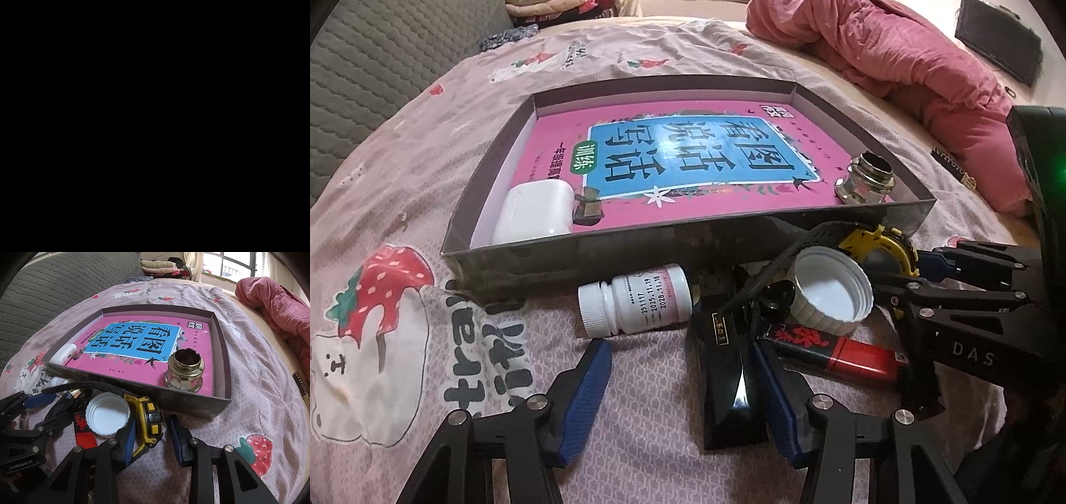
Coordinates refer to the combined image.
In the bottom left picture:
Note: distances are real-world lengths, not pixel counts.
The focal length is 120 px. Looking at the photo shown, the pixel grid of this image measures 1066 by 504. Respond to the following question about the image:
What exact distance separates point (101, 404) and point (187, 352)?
106mm

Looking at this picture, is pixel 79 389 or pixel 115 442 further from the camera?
pixel 79 389

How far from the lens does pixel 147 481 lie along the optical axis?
3.13 inches

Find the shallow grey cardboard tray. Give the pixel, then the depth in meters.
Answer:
(193, 405), 0.099 meters

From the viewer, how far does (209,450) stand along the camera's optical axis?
0.209 ft

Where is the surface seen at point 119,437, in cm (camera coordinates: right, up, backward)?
(-2.6, -3.8, -8.3)

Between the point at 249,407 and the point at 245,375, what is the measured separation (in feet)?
0.172

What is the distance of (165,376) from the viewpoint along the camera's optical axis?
13.4 centimetres

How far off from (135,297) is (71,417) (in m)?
0.496

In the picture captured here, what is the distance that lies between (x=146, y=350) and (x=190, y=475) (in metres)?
0.163

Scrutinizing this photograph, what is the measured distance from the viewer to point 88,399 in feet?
0.428

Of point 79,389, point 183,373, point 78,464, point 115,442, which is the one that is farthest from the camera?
point 79,389

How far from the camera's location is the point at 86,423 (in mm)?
112

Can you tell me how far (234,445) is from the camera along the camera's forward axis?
0.286 ft

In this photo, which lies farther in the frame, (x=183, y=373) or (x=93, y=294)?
(x=93, y=294)

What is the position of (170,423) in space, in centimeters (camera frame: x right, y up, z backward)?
(1.5, -3.3, -10.6)

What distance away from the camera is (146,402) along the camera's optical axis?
99 mm

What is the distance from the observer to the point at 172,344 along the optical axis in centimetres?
17.3
